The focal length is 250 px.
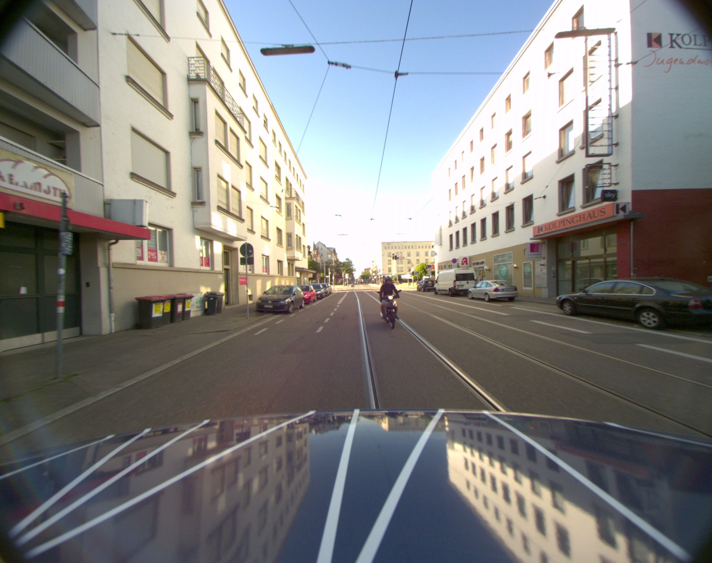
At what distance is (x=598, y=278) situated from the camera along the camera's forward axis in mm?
16100

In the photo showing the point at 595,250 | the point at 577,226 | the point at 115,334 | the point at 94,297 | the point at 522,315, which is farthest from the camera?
the point at 595,250

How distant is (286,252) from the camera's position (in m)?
26.7

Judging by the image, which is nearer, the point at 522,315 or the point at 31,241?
the point at 31,241

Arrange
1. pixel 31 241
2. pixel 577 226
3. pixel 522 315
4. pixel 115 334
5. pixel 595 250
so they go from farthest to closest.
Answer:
pixel 595 250 → pixel 577 226 → pixel 522 315 → pixel 115 334 → pixel 31 241

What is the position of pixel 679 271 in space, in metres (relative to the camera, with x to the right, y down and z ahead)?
(14.52, -0.56, 11.27)

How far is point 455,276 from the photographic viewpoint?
851 inches

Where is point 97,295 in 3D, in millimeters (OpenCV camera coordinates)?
(-7574, 340, 7280)

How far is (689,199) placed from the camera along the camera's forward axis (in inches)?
440

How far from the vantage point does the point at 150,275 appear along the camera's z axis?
9.16 m

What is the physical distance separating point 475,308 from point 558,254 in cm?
742

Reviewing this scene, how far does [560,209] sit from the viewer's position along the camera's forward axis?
598 inches

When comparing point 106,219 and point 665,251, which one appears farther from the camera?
point 665,251

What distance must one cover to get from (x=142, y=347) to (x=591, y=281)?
65.9ft

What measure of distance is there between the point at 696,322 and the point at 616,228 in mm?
8219

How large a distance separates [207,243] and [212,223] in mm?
1809

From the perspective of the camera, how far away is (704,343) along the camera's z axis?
622 centimetres

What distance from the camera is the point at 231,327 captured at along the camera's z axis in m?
9.22

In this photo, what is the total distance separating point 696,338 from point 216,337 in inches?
524

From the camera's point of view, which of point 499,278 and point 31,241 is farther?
point 499,278

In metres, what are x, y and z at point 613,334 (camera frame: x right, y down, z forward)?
(7.43, 1.46, 7.25)

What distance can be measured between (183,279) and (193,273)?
24.9 inches

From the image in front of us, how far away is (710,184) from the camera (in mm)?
11187
